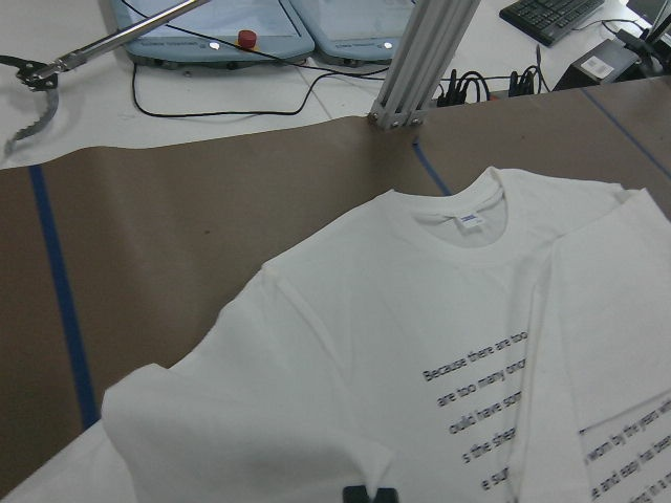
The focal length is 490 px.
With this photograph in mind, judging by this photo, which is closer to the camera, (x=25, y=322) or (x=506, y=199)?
(x=25, y=322)

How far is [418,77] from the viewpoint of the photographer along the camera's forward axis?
1.716 feet

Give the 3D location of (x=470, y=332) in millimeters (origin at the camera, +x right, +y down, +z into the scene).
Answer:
(129, 75, 469)

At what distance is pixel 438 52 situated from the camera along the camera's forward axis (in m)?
0.498

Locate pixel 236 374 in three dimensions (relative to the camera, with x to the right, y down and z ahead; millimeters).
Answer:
(-75, 91, 367)

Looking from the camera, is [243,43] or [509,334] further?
[243,43]

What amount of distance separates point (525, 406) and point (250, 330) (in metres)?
0.255

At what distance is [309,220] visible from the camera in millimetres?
482

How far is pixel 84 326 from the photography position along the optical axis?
1.152 feet

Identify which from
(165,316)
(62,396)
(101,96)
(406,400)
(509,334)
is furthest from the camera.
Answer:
(101,96)

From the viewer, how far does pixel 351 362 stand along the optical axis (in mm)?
408

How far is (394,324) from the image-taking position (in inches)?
17.48

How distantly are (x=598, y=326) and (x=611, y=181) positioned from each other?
0.282m

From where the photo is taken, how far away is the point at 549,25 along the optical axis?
41.77 inches

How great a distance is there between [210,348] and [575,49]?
108.5 cm

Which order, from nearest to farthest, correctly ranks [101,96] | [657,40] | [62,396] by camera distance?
[62,396] < [101,96] < [657,40]

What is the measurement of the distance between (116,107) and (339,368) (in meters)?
0.456

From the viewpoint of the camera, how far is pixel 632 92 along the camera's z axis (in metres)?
0.885

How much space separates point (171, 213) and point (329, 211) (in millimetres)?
154

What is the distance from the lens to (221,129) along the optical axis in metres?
0.668

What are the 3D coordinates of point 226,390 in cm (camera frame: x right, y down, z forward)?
(-8.0, 10.0, 35.8)

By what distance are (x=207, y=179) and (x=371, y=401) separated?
255 mm
